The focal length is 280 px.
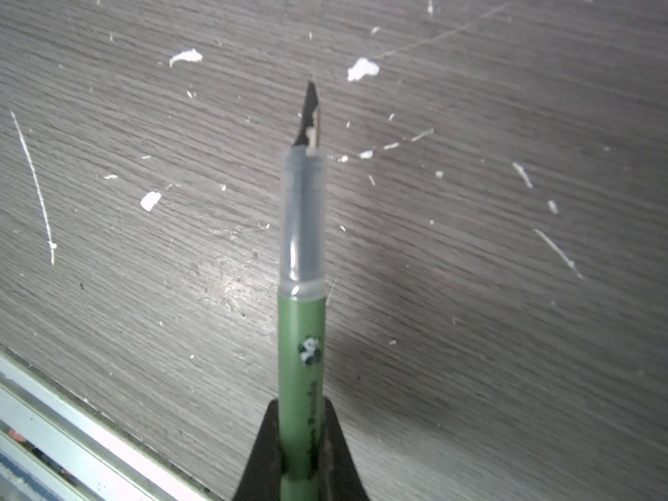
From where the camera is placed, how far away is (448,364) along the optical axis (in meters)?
0.111

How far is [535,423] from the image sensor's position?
0.109 m

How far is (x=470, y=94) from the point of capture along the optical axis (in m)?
0.101

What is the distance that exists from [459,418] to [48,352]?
0.212 metres

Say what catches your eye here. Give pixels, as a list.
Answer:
- green pen (302, 347)

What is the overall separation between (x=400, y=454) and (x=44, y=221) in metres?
0.204

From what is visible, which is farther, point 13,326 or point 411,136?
point 13,326

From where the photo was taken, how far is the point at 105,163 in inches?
4.87

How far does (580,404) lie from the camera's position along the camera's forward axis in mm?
106

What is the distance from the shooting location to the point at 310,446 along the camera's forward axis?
0.225 feet

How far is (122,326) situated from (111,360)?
0.020 metres

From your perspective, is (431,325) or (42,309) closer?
(431,325)

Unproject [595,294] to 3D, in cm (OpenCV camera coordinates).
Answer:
(8.4, 1.3, 10.2)

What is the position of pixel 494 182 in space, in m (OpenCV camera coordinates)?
(0.053, -0.022, 0.103)

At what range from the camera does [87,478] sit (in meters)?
0.142

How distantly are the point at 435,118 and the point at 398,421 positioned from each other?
0.356ft

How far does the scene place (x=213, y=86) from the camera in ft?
0.368
